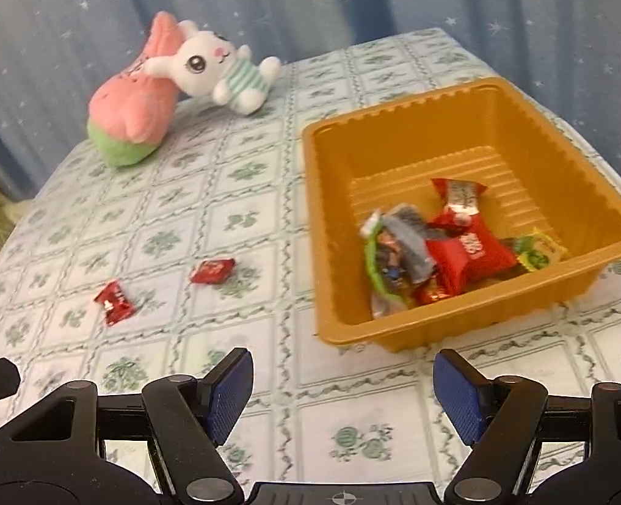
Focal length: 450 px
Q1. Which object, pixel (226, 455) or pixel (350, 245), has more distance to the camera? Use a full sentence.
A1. Of pixel (226, 455) and pixel (350, 245), the one sitting further away is pixel (350, 245).

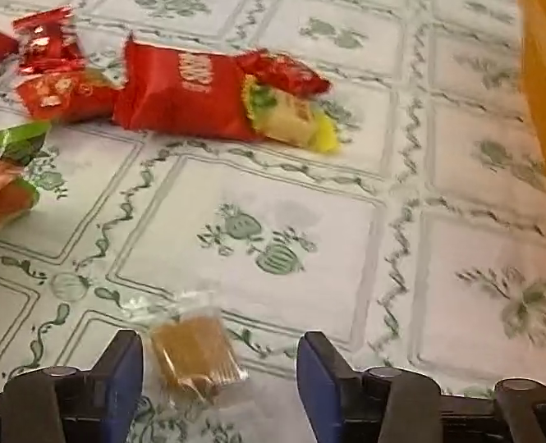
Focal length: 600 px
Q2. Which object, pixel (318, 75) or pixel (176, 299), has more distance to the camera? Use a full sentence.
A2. Of pixel (318, 75) and pixel (176, 299), the one sitting further away is pixel (318, 75).

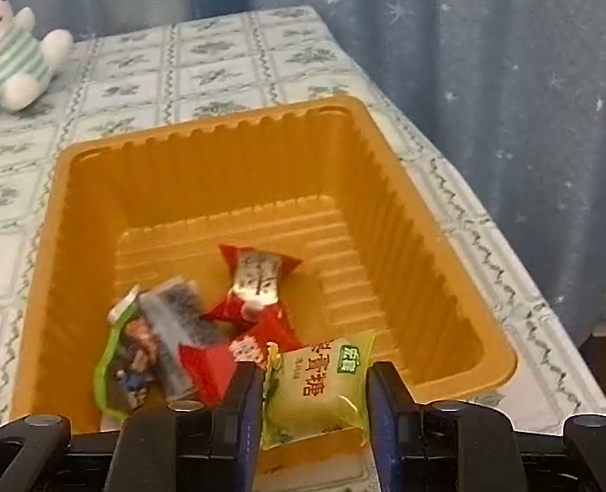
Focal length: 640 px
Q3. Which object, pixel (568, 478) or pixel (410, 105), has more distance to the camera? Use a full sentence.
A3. Of pixel (568, 478) and pixel (410, 105), the one sitting further away is pixel (410, 105).

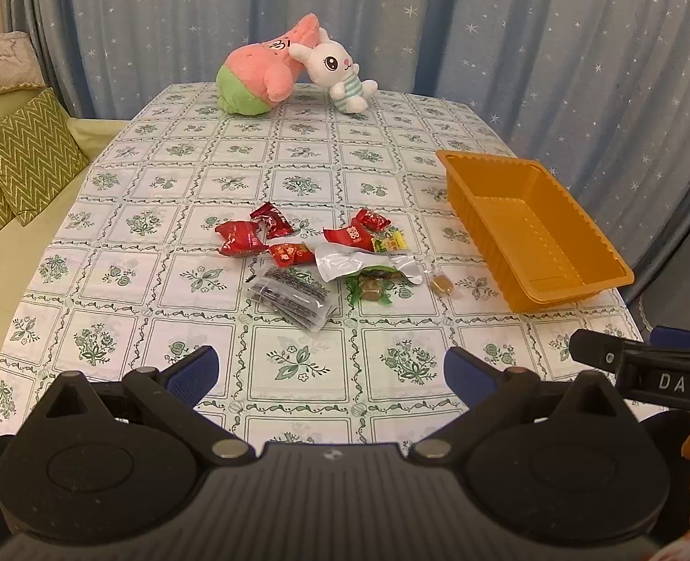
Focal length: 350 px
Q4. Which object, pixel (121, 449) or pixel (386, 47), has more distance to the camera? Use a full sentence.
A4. Of pixel (121, 449) and pixel (386, 47), the one sitting further away is pixel (386, 47).

